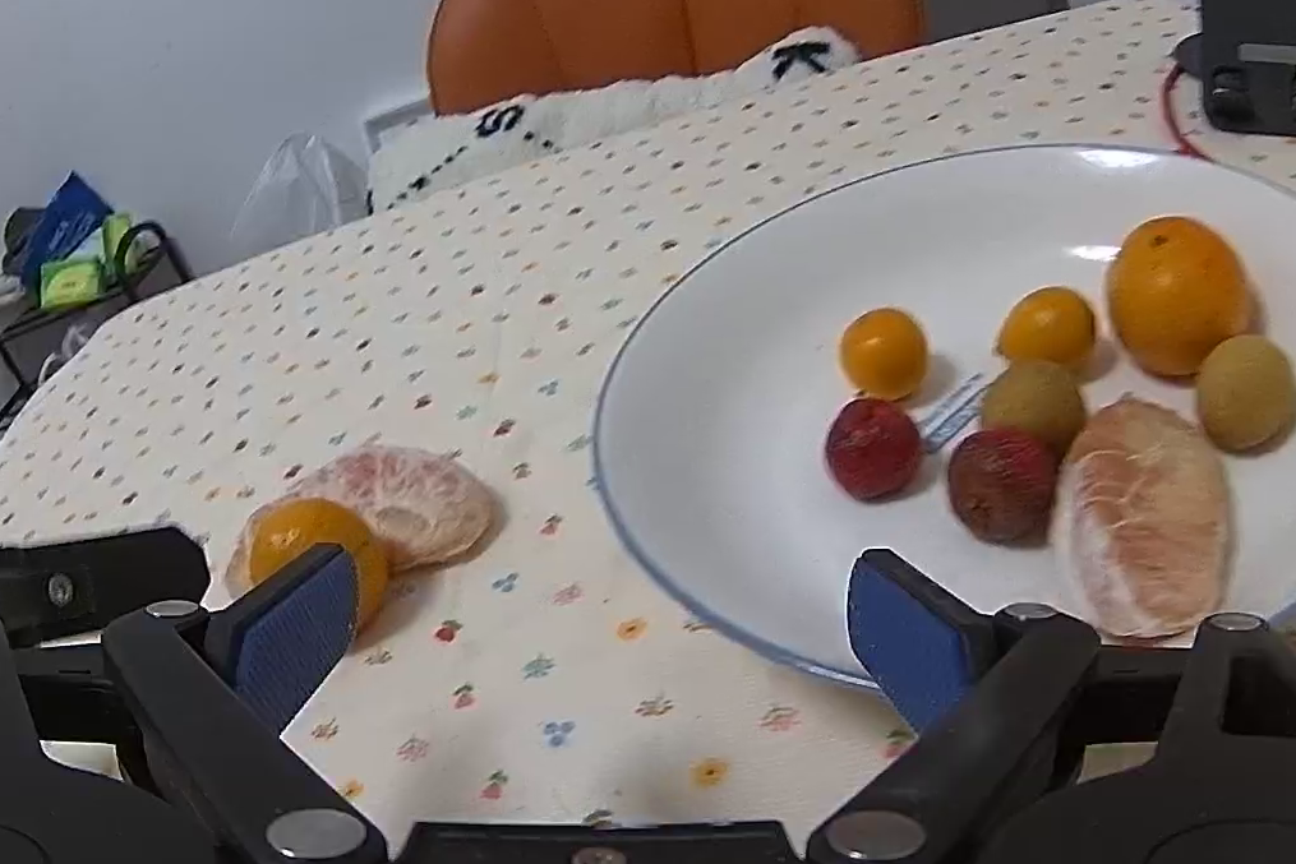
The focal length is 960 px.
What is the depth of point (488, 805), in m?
0.190
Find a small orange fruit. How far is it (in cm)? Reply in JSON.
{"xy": [886, 345], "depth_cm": 24.4}
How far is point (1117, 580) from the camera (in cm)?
15.2
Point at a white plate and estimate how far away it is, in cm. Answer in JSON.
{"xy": [723, 391], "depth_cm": 26.1}
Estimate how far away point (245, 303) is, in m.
0.508
